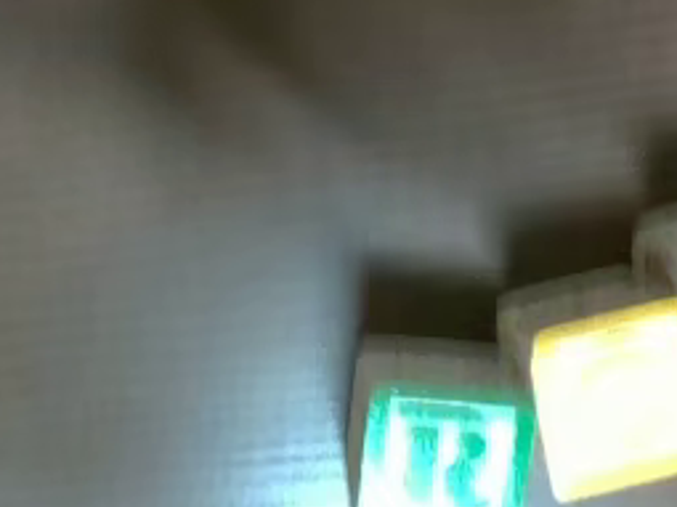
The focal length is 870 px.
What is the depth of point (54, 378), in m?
0.17
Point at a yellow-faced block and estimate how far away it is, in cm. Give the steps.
Position in the image: (619, 359)
Endpoints: (607, 313), (640, 480)
Size in the image = √((640 - 607)² + (480 - 313)²) = 170 px
True size ≈ 3.1 cm
Distance from the camera = focal length × true size / size in the image = 870 × 3.1 / 170 = 15.9 cm
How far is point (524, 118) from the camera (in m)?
0.16
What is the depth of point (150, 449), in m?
0.18
